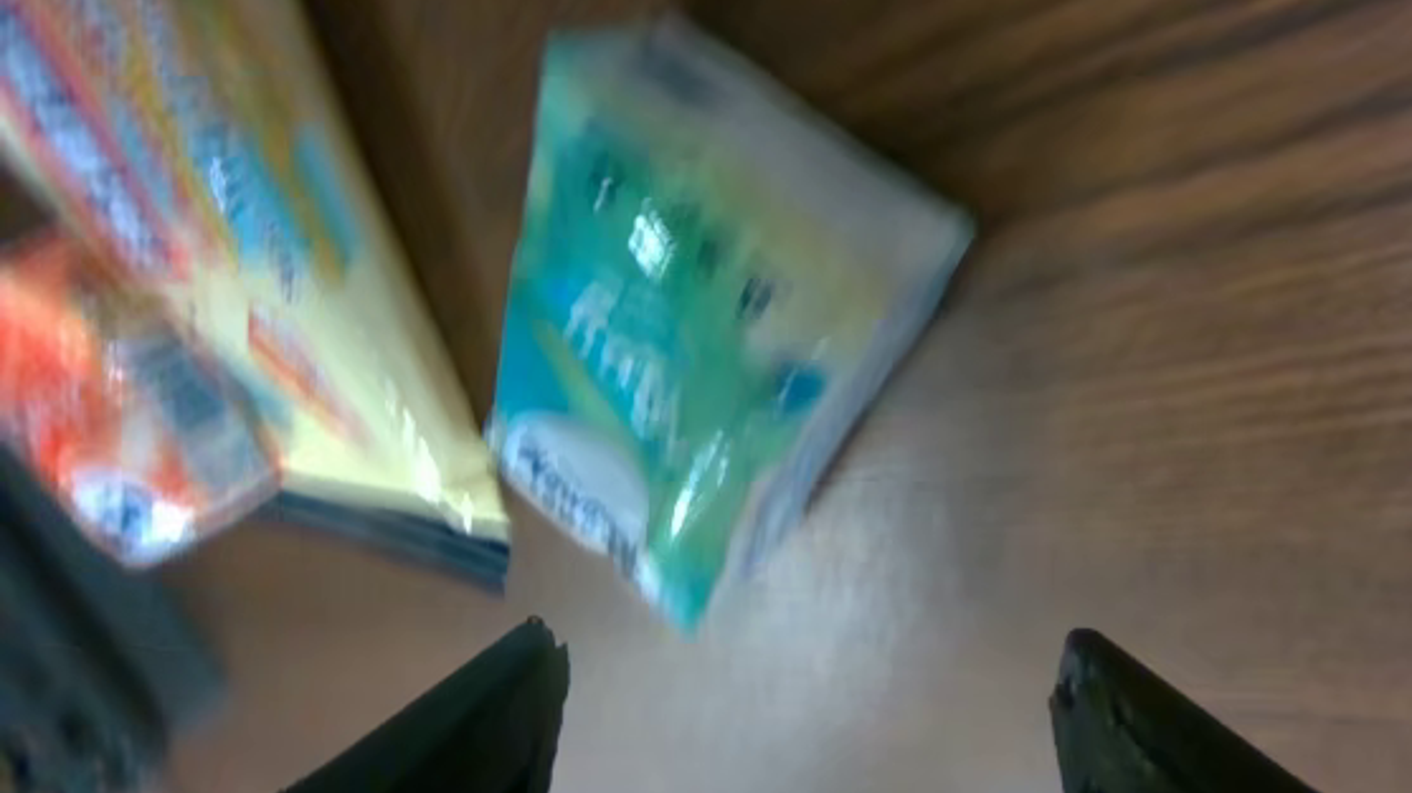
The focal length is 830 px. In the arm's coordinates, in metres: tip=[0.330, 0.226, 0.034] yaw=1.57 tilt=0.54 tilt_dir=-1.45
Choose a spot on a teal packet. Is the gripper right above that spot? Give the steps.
Teal packet: pixel (736, 259)
Spot straight below the gripper: (943, 487)
Error right in the image: about -0.016 m
Error up in the image: about 0.044 m
Image right, in the arm's axes = (cos(yaw), sin(yaw)) = (cos(1.57), sin(1.57)) = (0.001, 1.000)
Image up, in the arm's axes = (-sin(yaw), cos(yaw)) = (-1.000, 0.001)
Move = error right * image right + error up * image up = -0.016 * (0.001, 1.000) + 0.044 * (-1.000, 0.001) = (-0.044, -0.016) m
Goal = tip + move = (0.330, 0.226) + (-0.044, -0.016) = (0.286, 0.210) m
Distance to move = sqrt((-0.044)^2 + (-0.016)^2) = 0.047 m
Lined up (within 0.02 m)? 0.047 >= 0.02, so no
